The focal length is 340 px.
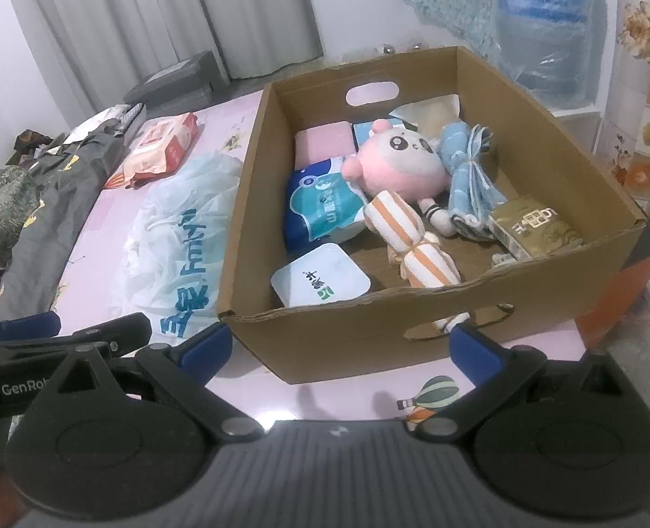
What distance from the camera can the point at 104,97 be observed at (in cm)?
210.5

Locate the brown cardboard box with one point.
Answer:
(425, 328)

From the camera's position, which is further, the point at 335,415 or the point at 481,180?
the point at 481,180

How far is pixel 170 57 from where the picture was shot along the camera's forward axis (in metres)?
1.971

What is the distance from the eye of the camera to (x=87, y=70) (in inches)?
74.34

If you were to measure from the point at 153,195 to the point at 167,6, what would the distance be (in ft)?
7.814

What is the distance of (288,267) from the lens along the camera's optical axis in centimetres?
27.4

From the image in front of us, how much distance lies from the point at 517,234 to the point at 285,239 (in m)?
0.210

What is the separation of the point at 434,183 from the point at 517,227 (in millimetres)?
103

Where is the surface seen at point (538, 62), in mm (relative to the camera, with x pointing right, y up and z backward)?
(474, 446, -552)

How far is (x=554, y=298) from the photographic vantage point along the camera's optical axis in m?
0.200

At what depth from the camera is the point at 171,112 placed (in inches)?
69.71

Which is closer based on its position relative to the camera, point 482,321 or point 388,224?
point 482,321

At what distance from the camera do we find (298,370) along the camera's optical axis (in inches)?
9.87

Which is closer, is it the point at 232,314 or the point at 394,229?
the point at 232,314

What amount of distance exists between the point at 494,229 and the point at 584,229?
0.084 m

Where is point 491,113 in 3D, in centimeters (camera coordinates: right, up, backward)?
(20.1, 18.2, -34.9)

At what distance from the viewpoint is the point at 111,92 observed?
2082 millimetres
